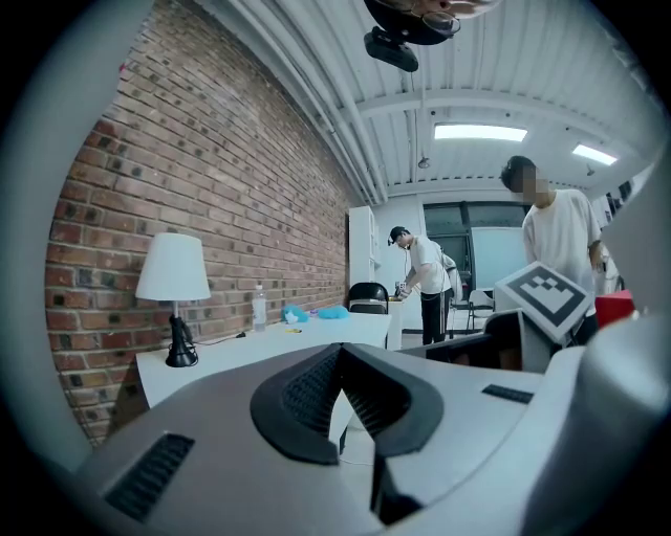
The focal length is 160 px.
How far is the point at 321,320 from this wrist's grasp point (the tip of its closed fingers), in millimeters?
889

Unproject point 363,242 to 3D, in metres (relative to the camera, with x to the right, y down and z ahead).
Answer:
(0.311, -0.271, 1.818)

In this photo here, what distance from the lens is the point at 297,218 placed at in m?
1.072

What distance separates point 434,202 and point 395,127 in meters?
1.832

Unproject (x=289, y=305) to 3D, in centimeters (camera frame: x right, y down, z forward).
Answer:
(-29.1, 24.8, 94.7)

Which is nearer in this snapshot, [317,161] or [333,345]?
[333,345]

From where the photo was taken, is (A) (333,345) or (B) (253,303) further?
(B) (253,303)

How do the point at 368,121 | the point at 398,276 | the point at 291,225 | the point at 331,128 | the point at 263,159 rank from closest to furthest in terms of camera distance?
the point at 263,159 → the point at 291,225 → the point at 331,128 → the point at 368,121 → the point at 398,276

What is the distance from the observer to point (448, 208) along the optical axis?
2.743 m

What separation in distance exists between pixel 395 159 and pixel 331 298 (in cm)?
235.6

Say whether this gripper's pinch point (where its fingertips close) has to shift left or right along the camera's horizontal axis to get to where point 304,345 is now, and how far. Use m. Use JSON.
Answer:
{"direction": "left", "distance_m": 0.130}

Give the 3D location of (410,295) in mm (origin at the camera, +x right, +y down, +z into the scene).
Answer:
(1283, 529, 2582)

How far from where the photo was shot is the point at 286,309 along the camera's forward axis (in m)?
0.899

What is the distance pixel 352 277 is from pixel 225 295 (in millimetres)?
1384

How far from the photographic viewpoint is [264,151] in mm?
767

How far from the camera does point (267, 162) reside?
79.9 cm

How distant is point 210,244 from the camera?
0.532 metres

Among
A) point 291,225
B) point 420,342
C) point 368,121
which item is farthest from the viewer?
point 420,342

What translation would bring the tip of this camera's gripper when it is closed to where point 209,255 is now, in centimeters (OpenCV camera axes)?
(-51.1, -9.1, 41.7)

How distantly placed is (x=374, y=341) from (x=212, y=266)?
2.390 ft

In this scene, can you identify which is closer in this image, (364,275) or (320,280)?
(320,280)

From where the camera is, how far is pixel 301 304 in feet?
3.540

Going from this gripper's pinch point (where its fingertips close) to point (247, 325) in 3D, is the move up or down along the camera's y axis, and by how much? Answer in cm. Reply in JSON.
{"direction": "down", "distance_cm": 23.3}

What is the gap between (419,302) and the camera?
2.514 m

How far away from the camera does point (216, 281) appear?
55.2 centimetres

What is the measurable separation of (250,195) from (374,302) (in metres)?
1.460

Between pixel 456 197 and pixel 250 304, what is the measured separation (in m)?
3.655
